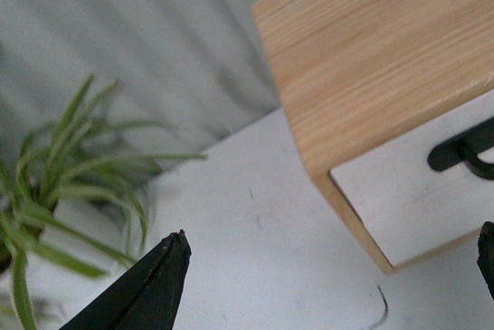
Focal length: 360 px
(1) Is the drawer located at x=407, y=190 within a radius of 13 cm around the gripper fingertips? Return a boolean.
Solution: False
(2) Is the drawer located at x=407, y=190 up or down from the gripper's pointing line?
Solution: Down
